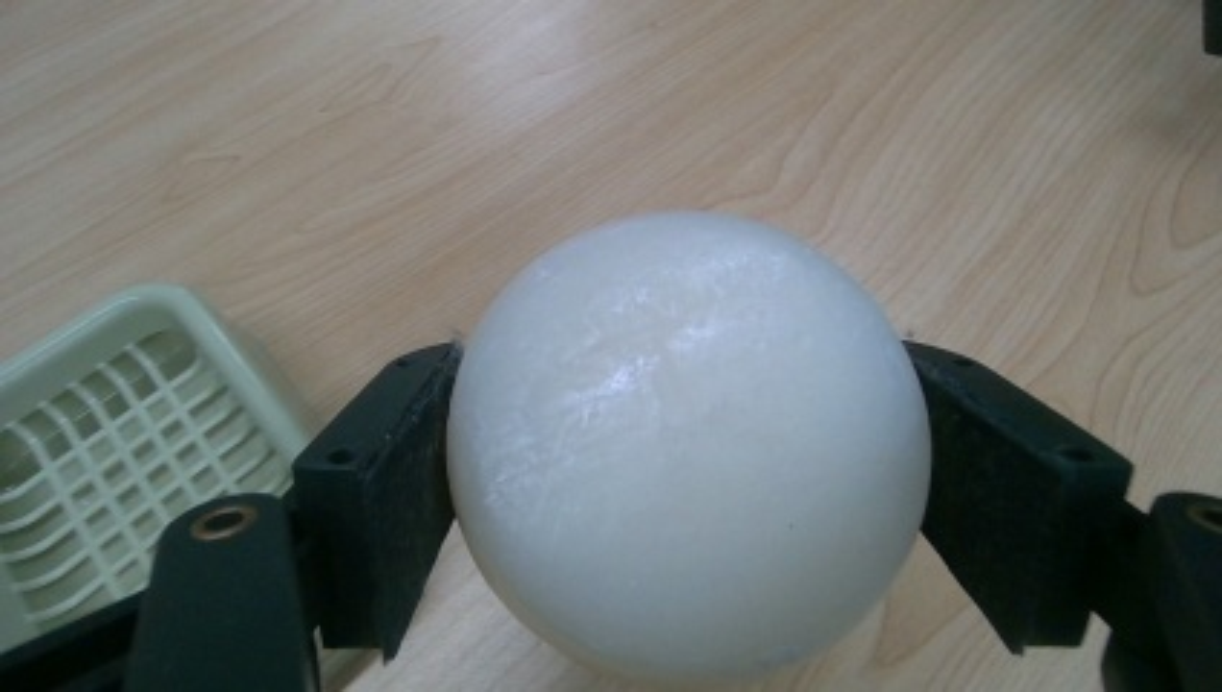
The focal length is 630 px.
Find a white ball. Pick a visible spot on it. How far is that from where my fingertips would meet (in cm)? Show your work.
Where the fingertips would meet: at (664, 387), depth ≈ 11.4 cm
White ball: at (690, 428), depth ≈ 7.0 cm
Forward = object depth - fingertip depth = 7.0 - 11.4 = -4.4 cm
Right of the fingertips ≈ -0.1 cm
Down from the fingertips ≈ 0.2 cm
Straight-line distance = √(forward² + right² + down²) = √((-4.4)² + (-0.1)² + 0.2²) = 4.4 cm
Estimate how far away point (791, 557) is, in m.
0.068
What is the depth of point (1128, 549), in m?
0.065
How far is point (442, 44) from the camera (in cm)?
27.6
